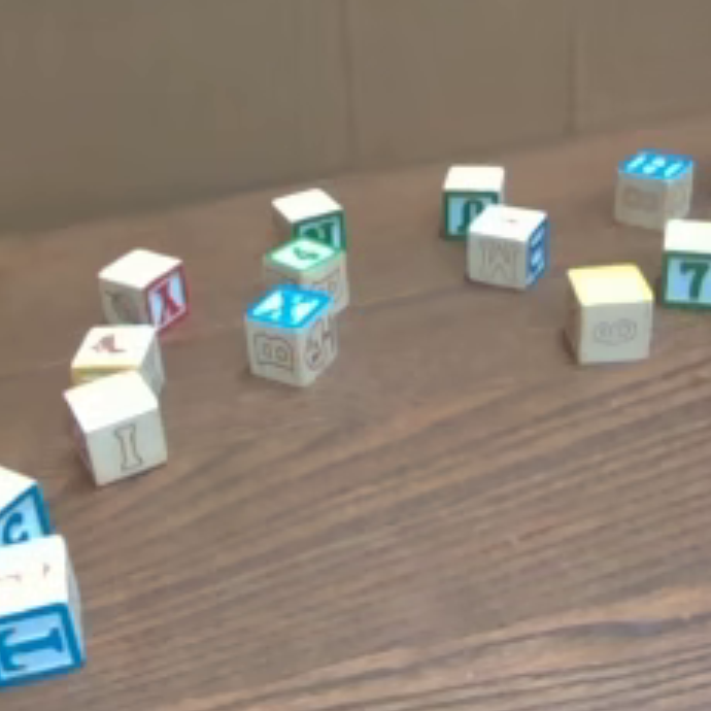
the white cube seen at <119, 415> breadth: 31 mm
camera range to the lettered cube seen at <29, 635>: 303 mm
